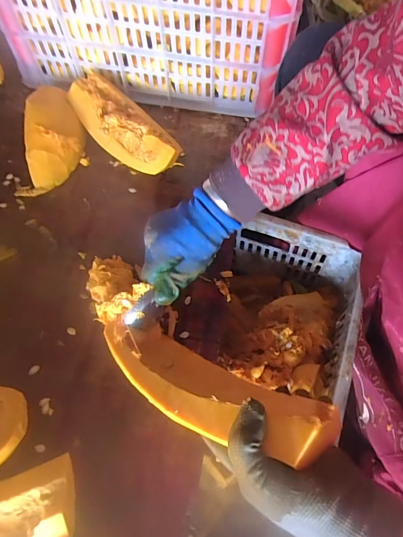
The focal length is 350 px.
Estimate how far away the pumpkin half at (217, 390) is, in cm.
33.3
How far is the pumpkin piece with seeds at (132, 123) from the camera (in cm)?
58.8
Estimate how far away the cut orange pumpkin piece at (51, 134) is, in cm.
55.9
